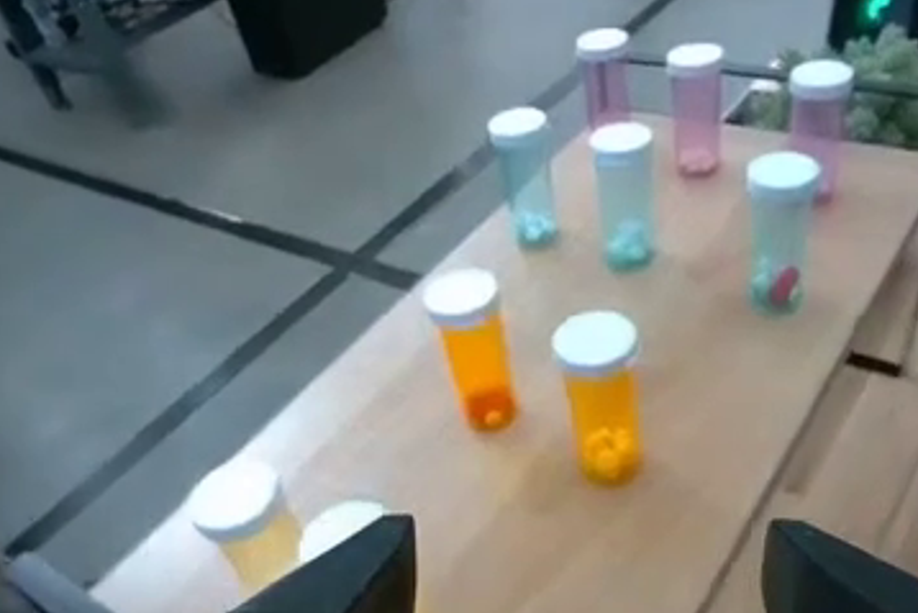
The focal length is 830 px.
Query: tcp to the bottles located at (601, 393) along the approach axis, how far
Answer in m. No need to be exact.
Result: 0.16 meters
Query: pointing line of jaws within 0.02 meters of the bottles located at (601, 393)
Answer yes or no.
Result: no
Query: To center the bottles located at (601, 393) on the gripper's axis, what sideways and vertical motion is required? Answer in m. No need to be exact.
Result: right: 0.01 meters / down: 0.03 meters
